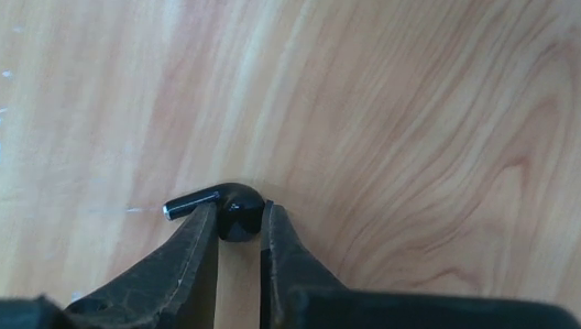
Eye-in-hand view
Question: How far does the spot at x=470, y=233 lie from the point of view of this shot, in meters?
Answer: 0.157

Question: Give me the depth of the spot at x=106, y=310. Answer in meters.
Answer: 0.068

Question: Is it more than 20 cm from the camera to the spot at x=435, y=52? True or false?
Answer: false

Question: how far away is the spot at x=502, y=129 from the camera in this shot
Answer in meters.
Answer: 0.154

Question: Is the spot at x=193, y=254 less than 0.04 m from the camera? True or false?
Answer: false

